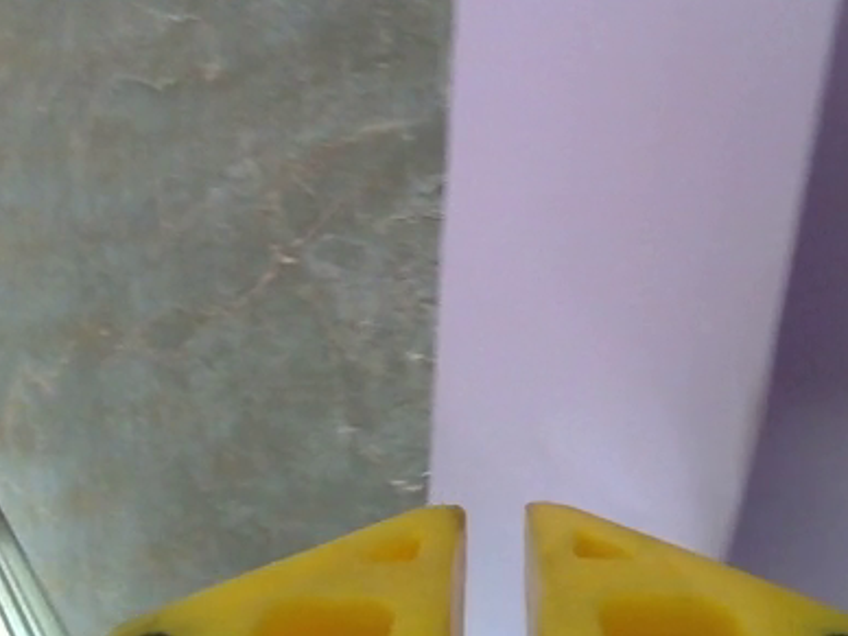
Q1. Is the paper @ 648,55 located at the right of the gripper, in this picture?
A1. Yes.

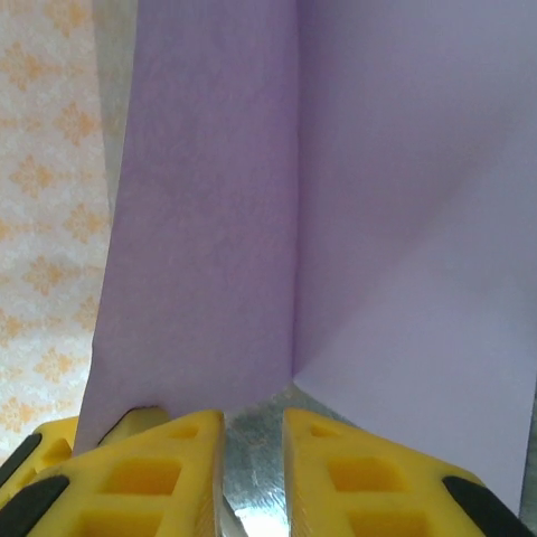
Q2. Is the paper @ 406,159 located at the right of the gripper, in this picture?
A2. Yes.

